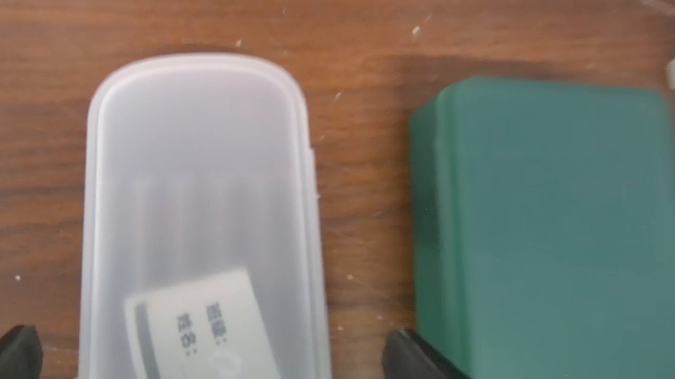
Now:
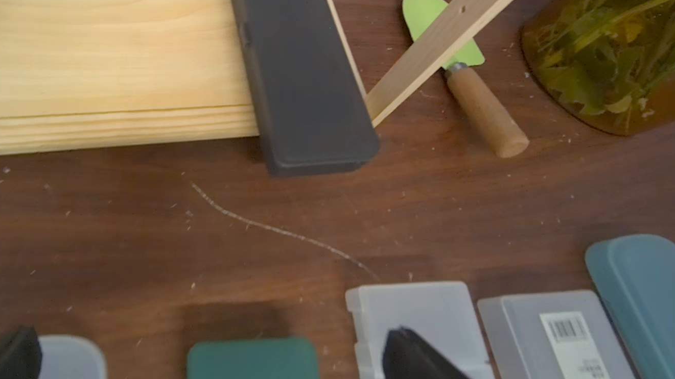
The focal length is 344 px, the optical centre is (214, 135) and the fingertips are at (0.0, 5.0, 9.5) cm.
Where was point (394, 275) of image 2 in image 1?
out of view
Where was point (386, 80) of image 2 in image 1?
out of view
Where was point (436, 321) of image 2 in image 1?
out of view
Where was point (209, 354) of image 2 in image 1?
[483, 94]
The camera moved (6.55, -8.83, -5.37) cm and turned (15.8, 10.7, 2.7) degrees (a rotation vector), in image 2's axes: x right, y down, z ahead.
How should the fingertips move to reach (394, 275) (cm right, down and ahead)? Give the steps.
Same point in image 1: out of view, so can't triangulate
Depth by eye ≈ 23.5 cm
Right of the camera ≈ 12.3 cm
Down from the camera ≈ 8.9 cm
Offset = (right, down, depth) - fingertips = (12.3, 8.9, 23.5) - (0.0, 5.0, 9.5) = (12.3, 3.9, 14.0) cm
Between the fingers? no
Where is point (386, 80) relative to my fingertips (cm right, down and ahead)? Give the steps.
Same point in image 1: out of view, so can't triangulate
Depth by eye ≈ 24.7 cm
Right of the camera ≈ 12.3 cm
Down from the camera ≈ -3.7 cm
Offset = (right, down, depth) - fingertips = (12.3, -3.7, 24.7) - (0.0, 5.0, 9.5) = (12.3, -8.7, 15.2) cm
Between the fingers? no
